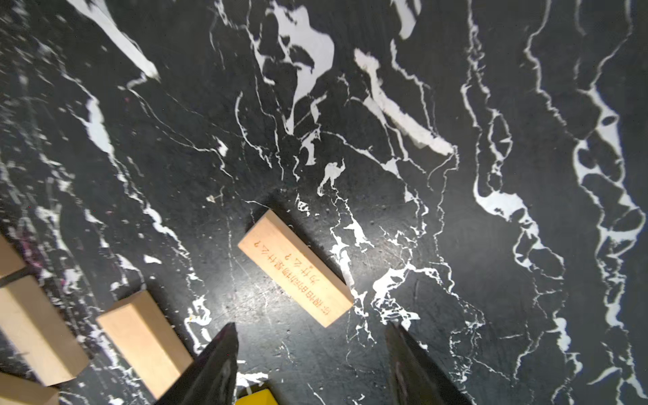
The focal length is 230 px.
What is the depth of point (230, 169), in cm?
13.5
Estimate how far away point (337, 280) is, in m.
0.14
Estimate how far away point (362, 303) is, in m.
0.16
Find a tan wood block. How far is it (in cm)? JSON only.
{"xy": [271, 243], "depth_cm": 13.1}
